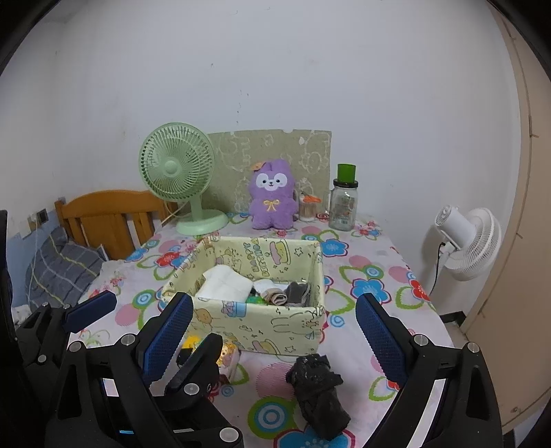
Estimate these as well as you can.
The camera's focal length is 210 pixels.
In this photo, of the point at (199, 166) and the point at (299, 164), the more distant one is the point at (299, 164).
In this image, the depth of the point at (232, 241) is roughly 0.347 m.
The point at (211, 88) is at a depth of 0.550 m.
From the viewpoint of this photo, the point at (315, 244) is 0.328 m away.
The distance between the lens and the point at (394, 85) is 0.486 m.
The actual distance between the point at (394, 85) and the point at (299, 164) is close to 0.452 m.
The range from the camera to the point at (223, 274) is 0.316 m.
